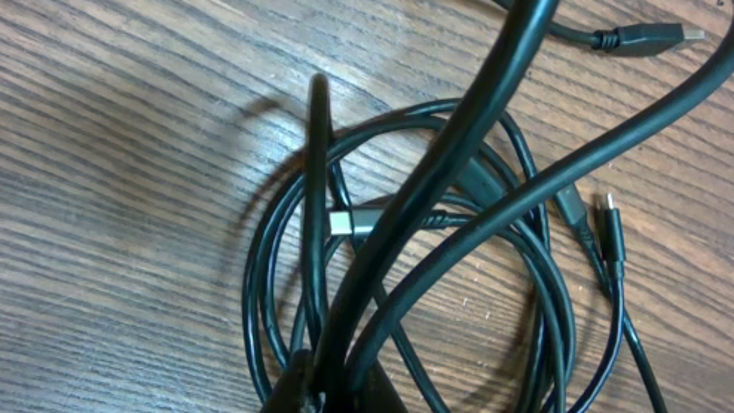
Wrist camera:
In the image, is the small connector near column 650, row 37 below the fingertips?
No.
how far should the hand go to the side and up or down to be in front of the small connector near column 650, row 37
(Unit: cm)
Right 13.2 cm and up 4.7 cm.
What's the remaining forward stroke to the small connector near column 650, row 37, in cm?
14.9 cm.
